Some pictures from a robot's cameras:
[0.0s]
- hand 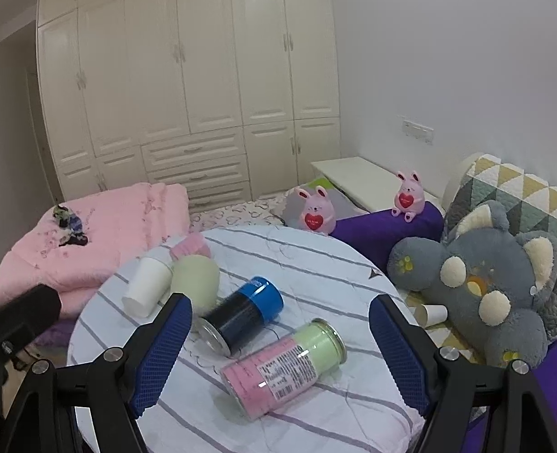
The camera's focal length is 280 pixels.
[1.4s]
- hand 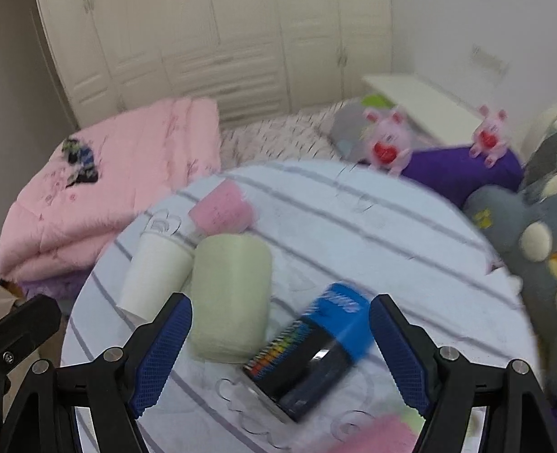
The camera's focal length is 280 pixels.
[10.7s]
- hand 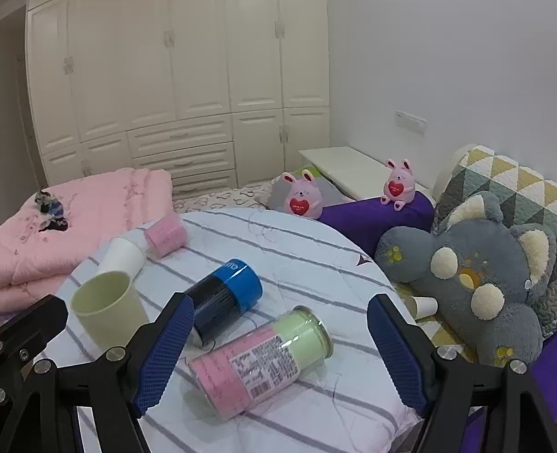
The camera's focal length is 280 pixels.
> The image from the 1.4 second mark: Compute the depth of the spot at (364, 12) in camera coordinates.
Relative to the camera, the spot at (364, 12) sits at a depth of 139.9 cm.
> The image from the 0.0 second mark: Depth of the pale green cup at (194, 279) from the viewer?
The camera sees the pale green cup at (194, 279) at a depth of 39.6 cm.
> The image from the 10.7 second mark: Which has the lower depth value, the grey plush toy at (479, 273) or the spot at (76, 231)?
Of the grey plush toy at (479, 273) and the spot at (76, 231), nearest the camera position is the grey plush toy at (479, 273).
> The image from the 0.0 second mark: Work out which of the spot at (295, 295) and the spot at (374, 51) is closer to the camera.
Measured from the camera, the closer of the spot at (295, 295) and the spot at (374, 51) is the spot at (295, 295).
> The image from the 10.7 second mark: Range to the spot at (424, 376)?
The depth of the spot at (424, 376) is 6.5 cm.
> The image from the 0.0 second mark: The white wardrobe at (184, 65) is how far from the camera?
The distance between the lens and the white wardrobe at (184, 65) is 165.8 cm.
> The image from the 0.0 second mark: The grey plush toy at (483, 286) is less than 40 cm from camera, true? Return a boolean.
False
